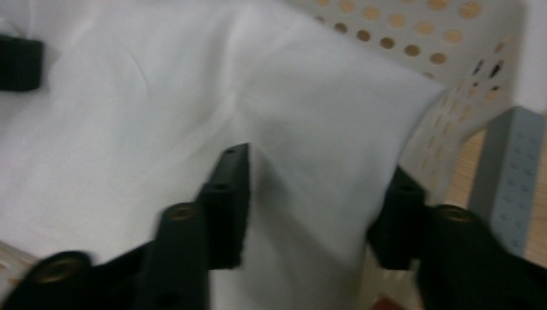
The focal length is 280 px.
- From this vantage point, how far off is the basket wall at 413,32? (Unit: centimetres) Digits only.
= 15.8
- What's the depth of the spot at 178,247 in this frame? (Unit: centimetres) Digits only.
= 5.9
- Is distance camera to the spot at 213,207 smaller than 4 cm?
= no
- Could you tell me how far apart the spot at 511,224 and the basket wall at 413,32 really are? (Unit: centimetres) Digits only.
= 11.8
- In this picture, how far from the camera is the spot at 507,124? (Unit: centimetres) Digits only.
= 9.7
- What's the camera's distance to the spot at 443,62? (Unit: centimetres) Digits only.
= 16.3
